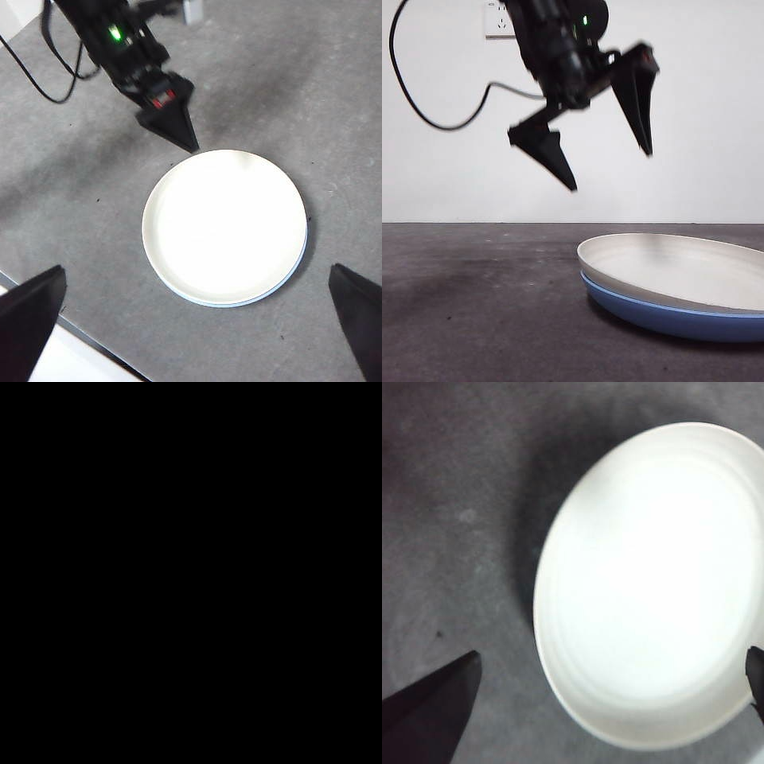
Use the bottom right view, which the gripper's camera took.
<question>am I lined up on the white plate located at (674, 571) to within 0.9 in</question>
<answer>no</answer>
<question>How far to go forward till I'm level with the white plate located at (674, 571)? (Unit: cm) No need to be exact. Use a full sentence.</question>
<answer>The axial distance from the jaws to the white plate located at (674, 571) is 13 cm.</answer>
